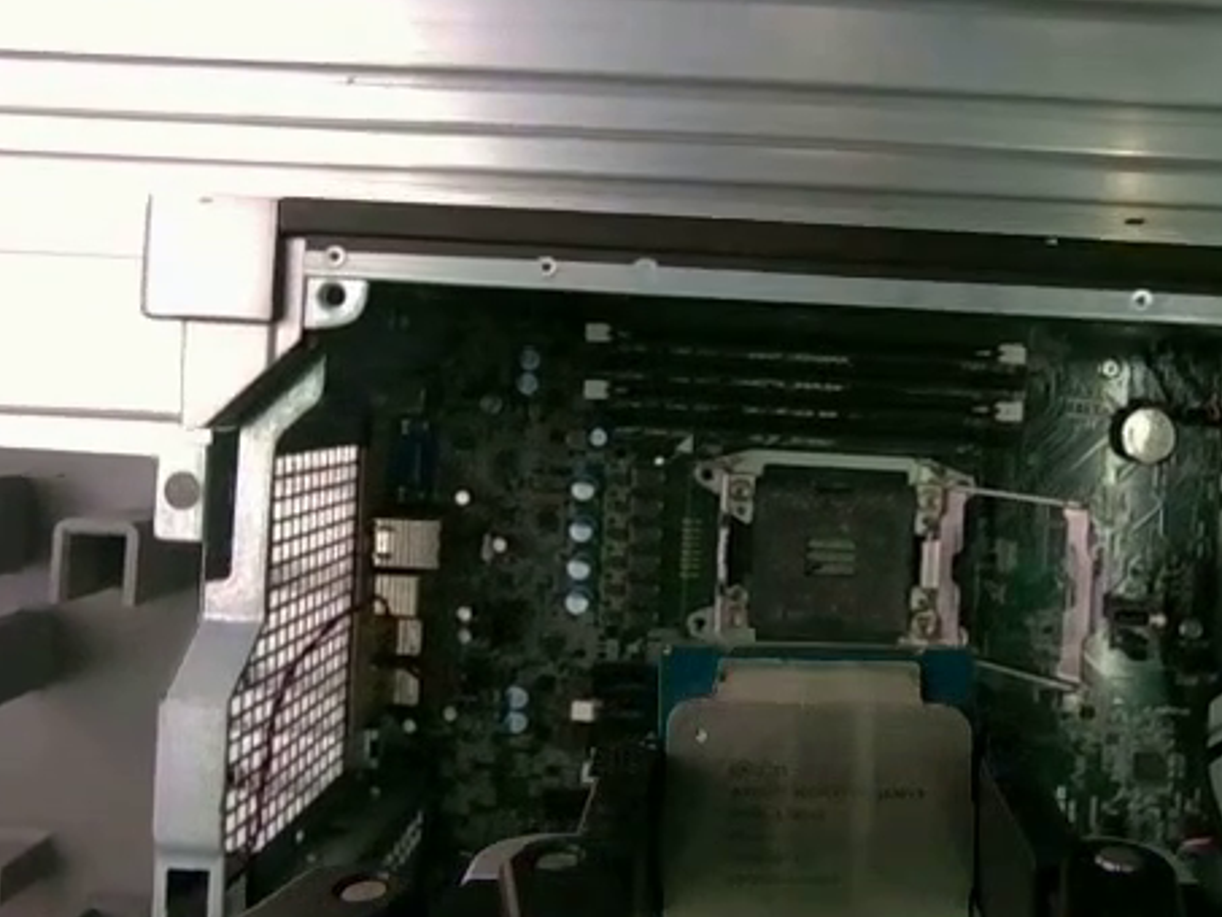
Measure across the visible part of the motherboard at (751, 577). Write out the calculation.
True size ≈ 29.8 cm
Endpoints: (386, 569), (1214, 589)
Size in the image = √((1214 − 386)² + (589 − 569)²) = 828 px
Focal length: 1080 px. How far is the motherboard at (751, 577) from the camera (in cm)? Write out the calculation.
Depth = focal length × true size / size in the image = 1080 × 29.8 / 828 = 38.9 cm
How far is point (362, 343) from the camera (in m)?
0.288
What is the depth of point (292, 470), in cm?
30.1
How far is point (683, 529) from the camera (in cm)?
39.5
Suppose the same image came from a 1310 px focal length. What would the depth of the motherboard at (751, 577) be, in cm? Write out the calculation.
Depth = focal length × true size / size in the image = 1310 × 29.8 / 828 = 47.1 cm
